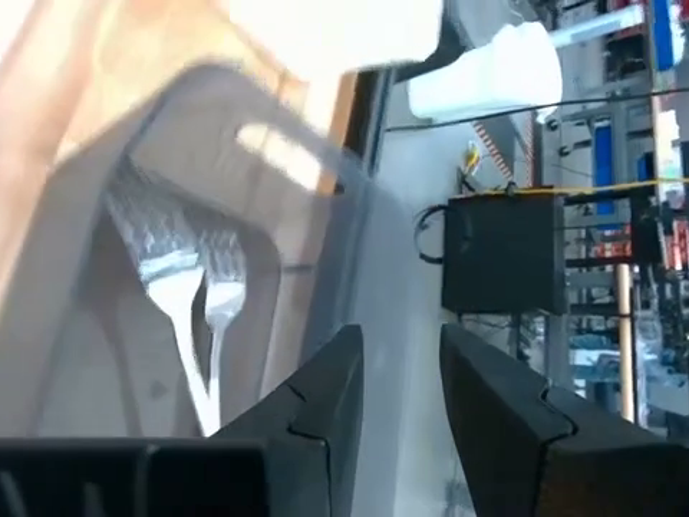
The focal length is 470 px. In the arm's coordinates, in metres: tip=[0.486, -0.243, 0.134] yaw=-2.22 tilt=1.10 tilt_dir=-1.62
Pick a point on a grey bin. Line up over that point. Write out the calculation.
Grey bin: at (66, 273)
Where the gripper would land: (103, 339)
Error right in the picture ~ -0.017 m
Error up in the picture ~ 0.024 m
Picture right, in the arm's axes = (cos(yaw), sin(yaw)) = (cos(-2.22), sin(-2.22)) = (-0.605, -0.797)
Picture up, in the arm's axes = (-sin(yaw), cos(yaw)) = (0.797, -0.605)
Move = error right * picture right + error up * picture up = -0.017 * (-0.605, -0.797) + 0.024 * (0.797, -0.605) = (0.029, -0.001) m
New position = tip + move = (0.486, -0.243) + (0.029, -0.001) = (0.515, -0.244) m
Length of the move = sqrt(0.029**2 + (-0.001)**2) = 0.029 m
Lined up to begin with (within 0.02 m)? 0.029 >= 0.02, so no
